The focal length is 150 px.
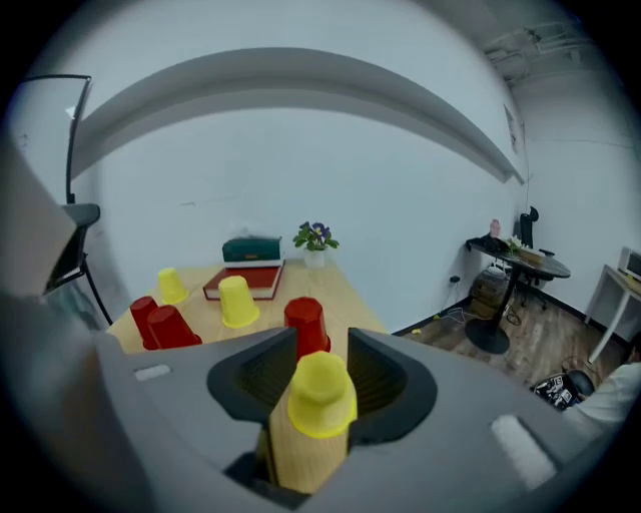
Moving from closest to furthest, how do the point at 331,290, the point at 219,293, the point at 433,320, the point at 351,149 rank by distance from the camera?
the point at 219,293, the point at 331,290, the point at 351,149, the point at 433,320

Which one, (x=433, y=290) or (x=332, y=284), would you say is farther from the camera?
(x=433, y=290)

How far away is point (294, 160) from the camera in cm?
49.7

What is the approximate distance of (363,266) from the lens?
0.705 metres

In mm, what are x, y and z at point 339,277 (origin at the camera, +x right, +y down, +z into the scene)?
(45, 65, 429)

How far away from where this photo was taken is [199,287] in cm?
35.1

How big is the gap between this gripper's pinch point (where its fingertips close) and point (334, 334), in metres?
0.148

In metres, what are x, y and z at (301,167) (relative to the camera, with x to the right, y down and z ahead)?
(-0.080, -0.321, 0.511)

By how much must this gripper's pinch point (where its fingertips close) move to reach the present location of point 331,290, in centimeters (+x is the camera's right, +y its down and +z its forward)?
(2.5, 3.4, 25.6)

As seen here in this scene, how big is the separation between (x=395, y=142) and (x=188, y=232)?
0.956 m

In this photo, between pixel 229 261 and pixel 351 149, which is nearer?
pixel 229 261

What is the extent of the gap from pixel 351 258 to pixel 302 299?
503 millimetres

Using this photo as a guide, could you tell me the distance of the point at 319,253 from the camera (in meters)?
0.447

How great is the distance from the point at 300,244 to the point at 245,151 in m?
0.398

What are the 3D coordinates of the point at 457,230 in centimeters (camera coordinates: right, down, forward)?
(93.3, -16.5, 84.6)

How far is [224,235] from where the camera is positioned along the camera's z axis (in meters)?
0.505

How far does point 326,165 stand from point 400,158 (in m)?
0.372

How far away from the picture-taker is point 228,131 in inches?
15.76

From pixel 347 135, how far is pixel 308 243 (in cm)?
47.5

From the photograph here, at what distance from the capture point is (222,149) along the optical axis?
416 millimetres

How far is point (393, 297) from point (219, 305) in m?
0.853

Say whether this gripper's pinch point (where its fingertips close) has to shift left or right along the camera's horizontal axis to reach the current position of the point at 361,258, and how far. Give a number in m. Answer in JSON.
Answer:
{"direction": "right", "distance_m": 0.181}

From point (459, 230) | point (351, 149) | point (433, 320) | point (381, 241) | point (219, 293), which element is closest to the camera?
point (219, 293)

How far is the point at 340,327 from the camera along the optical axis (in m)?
0.245

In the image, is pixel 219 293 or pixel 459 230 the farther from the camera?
pixel 459 230

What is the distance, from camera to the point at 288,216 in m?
0.551

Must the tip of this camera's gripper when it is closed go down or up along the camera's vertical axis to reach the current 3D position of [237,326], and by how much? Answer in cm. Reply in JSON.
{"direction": "down", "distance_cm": 7.4}
